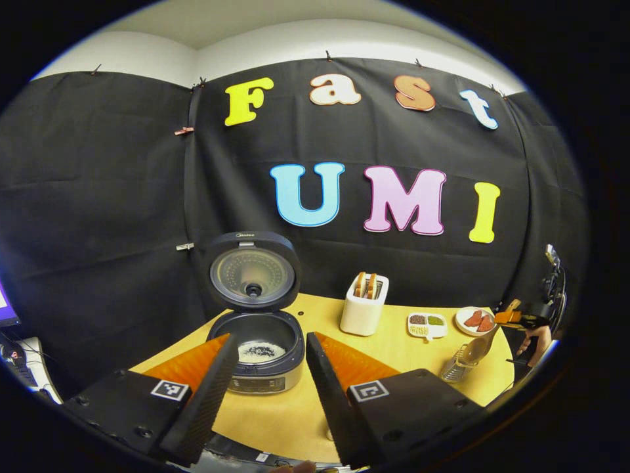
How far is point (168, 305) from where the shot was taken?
0.848 m

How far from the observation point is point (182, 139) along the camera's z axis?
2.971 ft

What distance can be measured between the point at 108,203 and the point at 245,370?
0.875 metres

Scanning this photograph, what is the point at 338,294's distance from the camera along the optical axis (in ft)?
3.216

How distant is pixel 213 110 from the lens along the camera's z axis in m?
0.903

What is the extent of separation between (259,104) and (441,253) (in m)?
1.174

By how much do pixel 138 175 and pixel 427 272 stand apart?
4.623 feet

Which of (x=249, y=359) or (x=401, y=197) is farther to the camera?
(x=401, y=197)

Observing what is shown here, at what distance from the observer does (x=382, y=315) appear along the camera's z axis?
768 millimetres

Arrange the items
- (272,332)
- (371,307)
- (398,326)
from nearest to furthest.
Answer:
(272,332)
(371,307)
(398,326)

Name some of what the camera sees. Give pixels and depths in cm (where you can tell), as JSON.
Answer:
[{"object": "white toaster", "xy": [364, 305], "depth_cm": 60.5}, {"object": "yellow table", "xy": [280, 414]}, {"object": "clear chopstick holder", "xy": [456, 368]}, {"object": "wooden spoon", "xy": [477, 347]}, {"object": "rice cooker", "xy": [264, 374], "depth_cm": 31.1}]

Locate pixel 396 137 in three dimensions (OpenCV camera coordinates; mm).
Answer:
(365, -468, 763)

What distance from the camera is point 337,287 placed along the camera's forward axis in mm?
976

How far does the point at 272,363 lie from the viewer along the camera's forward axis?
34.3 centimetres

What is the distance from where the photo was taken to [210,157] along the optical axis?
0.957m

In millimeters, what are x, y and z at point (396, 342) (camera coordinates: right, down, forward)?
(281, 382, 575)

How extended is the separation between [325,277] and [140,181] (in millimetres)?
1020

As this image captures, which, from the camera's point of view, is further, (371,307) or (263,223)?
(263,223)
